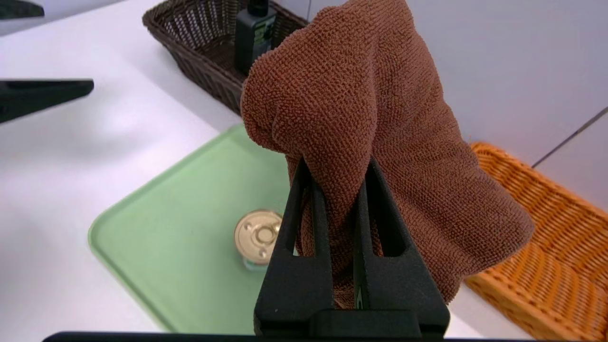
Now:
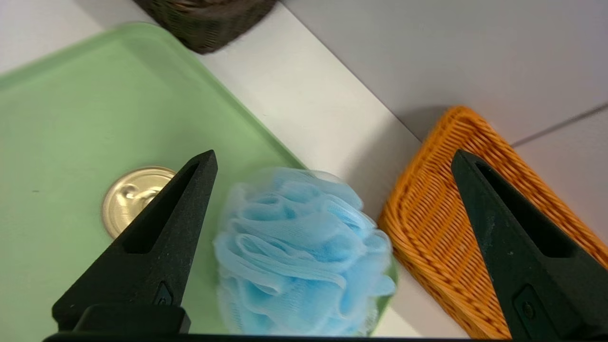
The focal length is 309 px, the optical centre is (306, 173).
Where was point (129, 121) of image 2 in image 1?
[239, 186]
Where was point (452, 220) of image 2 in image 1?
hidden
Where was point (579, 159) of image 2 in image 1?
[592, 167]
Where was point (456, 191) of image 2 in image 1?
hidden
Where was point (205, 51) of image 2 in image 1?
hidden
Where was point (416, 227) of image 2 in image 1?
hidden
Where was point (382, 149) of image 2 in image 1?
hidden
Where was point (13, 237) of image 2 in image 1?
[182, 262]
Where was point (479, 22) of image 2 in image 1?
[472, 82]
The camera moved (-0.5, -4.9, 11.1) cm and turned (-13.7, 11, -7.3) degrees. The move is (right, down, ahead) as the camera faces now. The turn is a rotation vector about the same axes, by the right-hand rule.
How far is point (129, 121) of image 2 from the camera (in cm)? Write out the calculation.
Same point in image 1: (239, 186)
Lens distortion: small
Corrected for the turn = (239, 186) rotated by (13.7, -11, 7.3) degrees = (175, 96)
Parallax in x = 175 - 129 = 46 px
Pixels from centre = 175 - 306 = -131 px
Depth = (focal length * move right - pixels from centre * move ahead) / parallax = (309 * (-0.5) - (-131) * 11.1) / 46 = (-154.5 - (-1454.1)) / 46 = 1299.6 / 46 = 28.3 cm
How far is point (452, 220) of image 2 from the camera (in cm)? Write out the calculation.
Same point in image 1: hidden, so can't triangulate
Depth: about 37.8 cm
